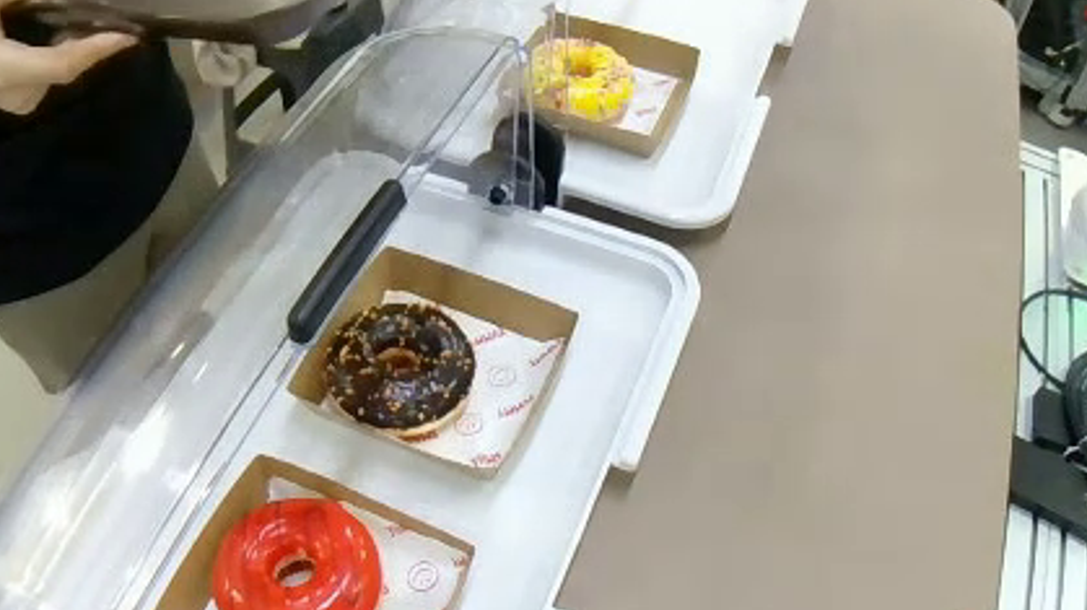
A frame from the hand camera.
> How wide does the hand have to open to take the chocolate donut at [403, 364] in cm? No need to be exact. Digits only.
9
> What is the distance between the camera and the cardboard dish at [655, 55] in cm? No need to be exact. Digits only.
79
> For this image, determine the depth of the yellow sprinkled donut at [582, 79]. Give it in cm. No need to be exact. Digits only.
75
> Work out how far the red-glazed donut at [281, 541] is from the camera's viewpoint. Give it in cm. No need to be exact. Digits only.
49
